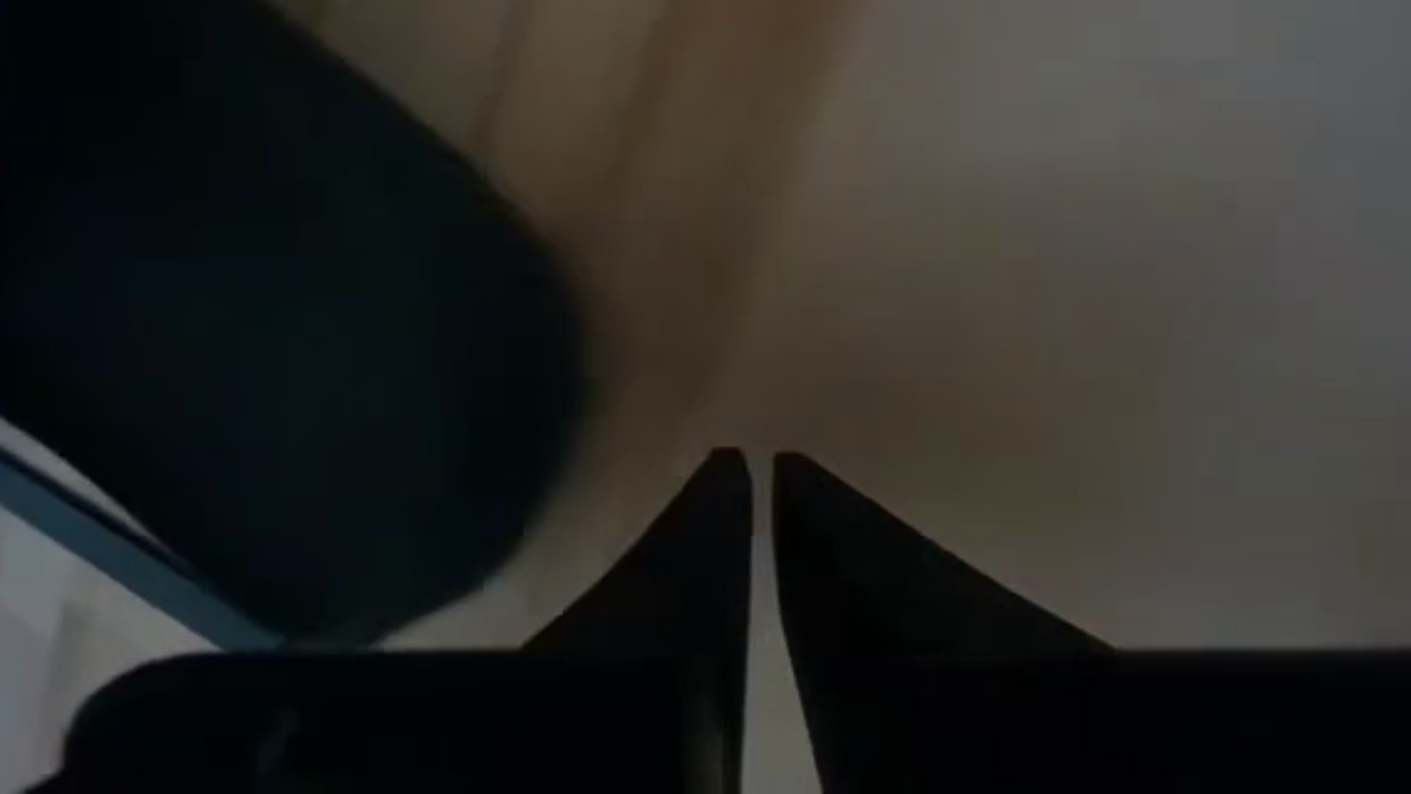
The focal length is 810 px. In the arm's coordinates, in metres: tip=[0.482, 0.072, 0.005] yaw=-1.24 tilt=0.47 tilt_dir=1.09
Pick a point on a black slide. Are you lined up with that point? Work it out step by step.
Black slide: pixel (209, 296)
Spot straight below the gripper: (767, 490)
Gap right in the picture ≈ -0.094 m
Gap up in the picture ≈ 0.029 m
Picture right, in the arm's axes = (cos(yaw), sin(yaw)) = (cos(-1.24), sin(-1.24)) = (0.325, -0.946)
Picture up, in the arm's axes = (-sin(yaw), cos(yaw)) = (0.946, 0.325)
Move = gap right × picture right + gap up × picture up = -0.094 × (0.325, -0.946) + 0.029 × (0.946, 0.325) = (-0.003, 0.098) m
Goal = tip + move = (0.482, 0.072) + (-0.003, 0.098) = (0.479, 0.170) m
Distance to move = √((-0.003)² + 0.098²) = 0.098 m
Lined up (within 0.02 m)? 0.098 ≥ 0.02, so no
